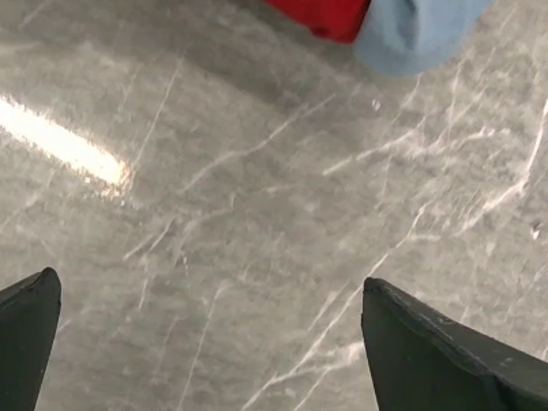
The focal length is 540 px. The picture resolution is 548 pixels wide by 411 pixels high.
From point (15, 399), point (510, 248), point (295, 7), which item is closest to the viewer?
point (15, 399)

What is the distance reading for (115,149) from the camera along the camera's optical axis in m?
0.331

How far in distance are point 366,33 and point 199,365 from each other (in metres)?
0.227

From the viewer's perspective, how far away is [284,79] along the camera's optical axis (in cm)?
37.3

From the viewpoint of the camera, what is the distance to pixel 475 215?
43.0 cm

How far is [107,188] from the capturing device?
328mm

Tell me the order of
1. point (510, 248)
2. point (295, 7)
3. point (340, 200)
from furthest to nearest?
point (510, 248)
point (340, 200)
point (295, 7)

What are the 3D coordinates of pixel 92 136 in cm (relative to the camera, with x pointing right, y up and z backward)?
(-11.3, 4.3, -32.6)

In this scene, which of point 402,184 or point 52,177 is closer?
point 52,177

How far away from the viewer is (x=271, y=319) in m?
0.367

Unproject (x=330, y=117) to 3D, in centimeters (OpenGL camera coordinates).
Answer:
(3.9, 6.2, -38.6)

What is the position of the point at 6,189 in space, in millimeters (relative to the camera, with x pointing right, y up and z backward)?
(-160, 9, -307)

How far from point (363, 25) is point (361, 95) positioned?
0.451 feet

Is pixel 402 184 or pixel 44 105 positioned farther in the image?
pixel 402 184

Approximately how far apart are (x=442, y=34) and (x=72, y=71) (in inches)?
8.36

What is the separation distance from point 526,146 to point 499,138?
2.8 centimetres

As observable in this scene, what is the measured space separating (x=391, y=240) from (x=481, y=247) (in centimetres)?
8.2

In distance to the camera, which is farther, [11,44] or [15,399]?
[11,44]

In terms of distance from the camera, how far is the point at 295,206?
1.230 ft

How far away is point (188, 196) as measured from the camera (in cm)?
34.8

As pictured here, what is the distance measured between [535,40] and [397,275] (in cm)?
22.8

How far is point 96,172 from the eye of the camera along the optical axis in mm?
326

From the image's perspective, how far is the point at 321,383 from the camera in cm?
37.9
